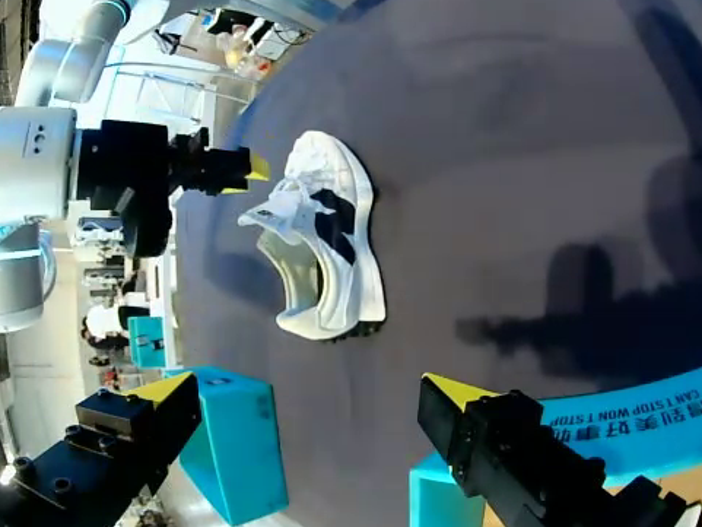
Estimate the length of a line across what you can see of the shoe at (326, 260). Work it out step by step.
True span ~ 22.5 cm
Endpoints: (288, 159), (354, 331)
Apparent span = sqrt((354 - 288)**2 + (331 - 159)**2) = 184 px
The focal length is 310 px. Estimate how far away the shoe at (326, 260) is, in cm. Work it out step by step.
Distance = focal length * true span / apparent span = 310 * 22.5 / 184 = 37.9 cm
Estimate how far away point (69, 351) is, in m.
6.01
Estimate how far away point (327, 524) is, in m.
0.42
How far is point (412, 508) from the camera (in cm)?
16.1
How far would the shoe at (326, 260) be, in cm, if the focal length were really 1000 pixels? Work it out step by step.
Distance = focal length * true span / apparent span = 1000 * 22.5 / 184 = 122.3 cm
